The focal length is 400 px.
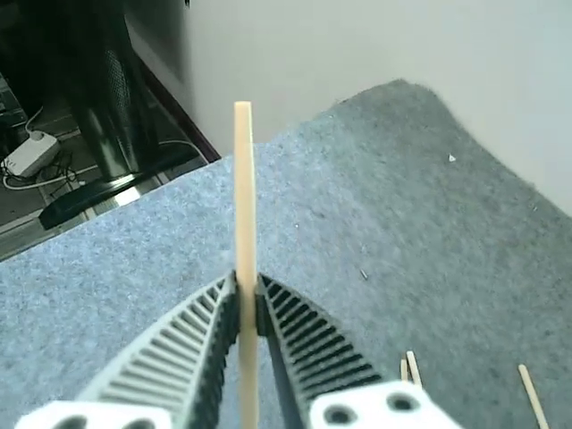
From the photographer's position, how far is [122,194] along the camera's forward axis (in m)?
1.283

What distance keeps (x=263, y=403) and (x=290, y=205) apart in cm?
20.0

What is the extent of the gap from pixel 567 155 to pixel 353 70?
0.351m

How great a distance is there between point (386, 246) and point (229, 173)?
0.609ft

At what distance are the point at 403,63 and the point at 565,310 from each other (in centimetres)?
39.2

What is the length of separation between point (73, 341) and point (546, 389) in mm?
408

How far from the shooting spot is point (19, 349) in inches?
12.79

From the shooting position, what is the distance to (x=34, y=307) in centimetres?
34.4

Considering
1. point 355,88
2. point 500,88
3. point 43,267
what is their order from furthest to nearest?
1. point 355,88
2. point 500,88
3. point 43,267

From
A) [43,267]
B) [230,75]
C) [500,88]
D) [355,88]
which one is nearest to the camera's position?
[43,267]

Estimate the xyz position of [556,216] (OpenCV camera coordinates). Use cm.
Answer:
(31.7, -0.1, 47.2)

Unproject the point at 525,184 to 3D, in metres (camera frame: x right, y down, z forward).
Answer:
(0.294, -0.040, 0.497)

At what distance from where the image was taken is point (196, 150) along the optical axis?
1.363 m

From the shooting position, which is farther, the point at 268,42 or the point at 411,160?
the point at 268,42

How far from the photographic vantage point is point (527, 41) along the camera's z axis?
45.1 cm

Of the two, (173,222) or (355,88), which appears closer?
(173,222)

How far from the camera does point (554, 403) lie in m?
0.350

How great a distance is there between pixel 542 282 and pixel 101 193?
3.881 feet

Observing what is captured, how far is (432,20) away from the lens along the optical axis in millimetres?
539

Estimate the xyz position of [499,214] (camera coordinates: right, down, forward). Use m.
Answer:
(0.247, -0.003, 0.468)

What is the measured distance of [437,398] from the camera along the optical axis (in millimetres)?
346

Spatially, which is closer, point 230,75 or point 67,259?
point 67,259

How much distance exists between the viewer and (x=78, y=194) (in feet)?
4.063
